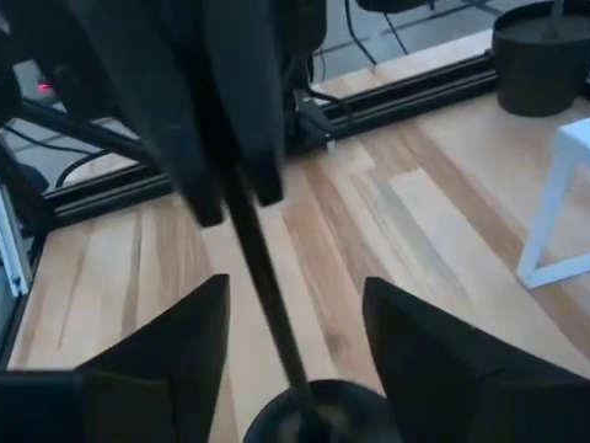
Who's closer to the camera, pixel column 294, row 299 or pixel column 443, row 382? Answer in a sentence. Comparing pixel column 294, row 299 with pixel column 443, row 382, the nearer to the camera is pixel column 443, row 382.
Work out how far pixel column 455, row 65 is from the camera's viewpoint. (Unit: cm) Answer in a sentence. Along the camera's viewing axis, pixel column 455, row 65 is 60.4 cm out.
Give me the depth of pixel column 360, row 243. (Unit: cm) Answer in a sentence. Seen from the camera, pixel column 360, row 243 lies at a depth of 42.4 cm.
